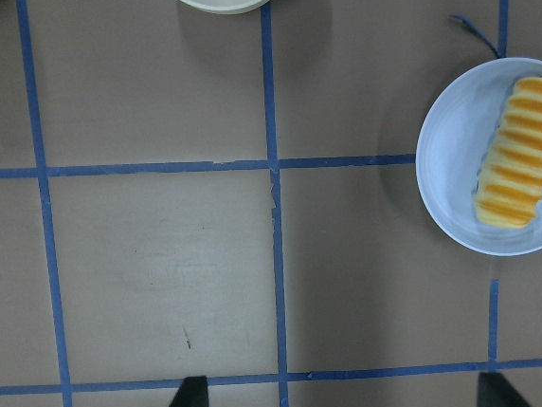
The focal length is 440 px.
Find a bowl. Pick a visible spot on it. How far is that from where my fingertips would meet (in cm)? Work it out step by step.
Where the fingertips would meet: pixel (339, 383), depth: about 16.0 cm
Bowl: pixel (460, 124), depth: about 46.4 cm
Ahead = object depth - fingertip depth = 46.4 - 16.0 = 30.4 cm
Right of the fingertips: about 15.0 cm
Down from the fingertips: about -16.4 cm
Straight-line distance = sqrt(ahead^2 + right^2 + down^2) = sqrt(30.4^2 + 15.0^2 + (-16.4)^2) = 37.7 cm
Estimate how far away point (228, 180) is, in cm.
46.0
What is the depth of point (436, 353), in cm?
50.0
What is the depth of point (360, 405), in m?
0.50
